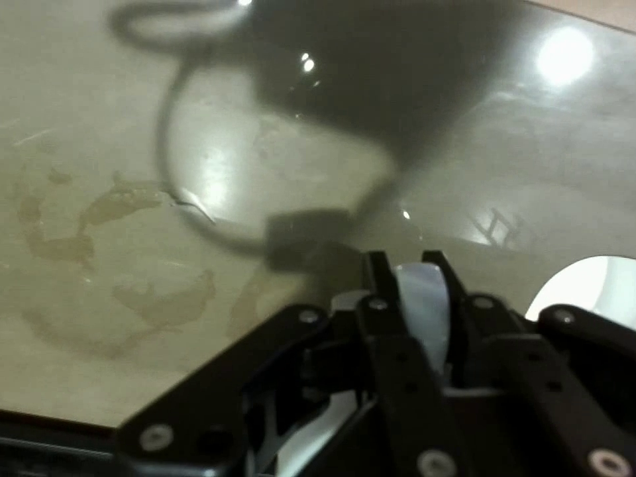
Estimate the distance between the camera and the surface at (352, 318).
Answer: About 12.9cm.
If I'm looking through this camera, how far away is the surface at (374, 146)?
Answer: About 21.5cm.
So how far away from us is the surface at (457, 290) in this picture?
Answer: About 13.9cm.
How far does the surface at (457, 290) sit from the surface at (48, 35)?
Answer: About 18.3cm.
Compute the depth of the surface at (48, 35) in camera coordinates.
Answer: About 19.3cm.
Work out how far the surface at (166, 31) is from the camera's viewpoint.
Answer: About 19.4cm.
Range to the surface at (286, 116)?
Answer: About 20.8cm.
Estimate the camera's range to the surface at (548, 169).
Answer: About 22.1cm.
